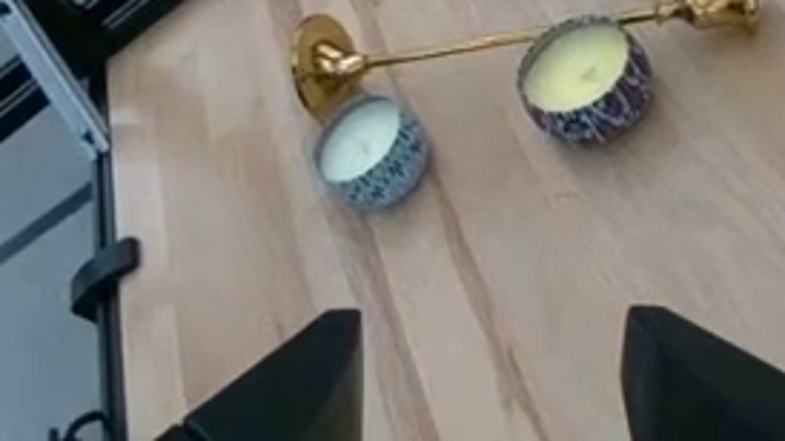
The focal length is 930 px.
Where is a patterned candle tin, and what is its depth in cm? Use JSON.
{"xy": [600, 121], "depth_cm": 43.4}
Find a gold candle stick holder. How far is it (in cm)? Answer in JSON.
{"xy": [720, 4], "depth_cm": 42.9}
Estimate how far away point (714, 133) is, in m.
0.422
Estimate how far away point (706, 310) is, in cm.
38.1
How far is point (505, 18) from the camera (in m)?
0.537
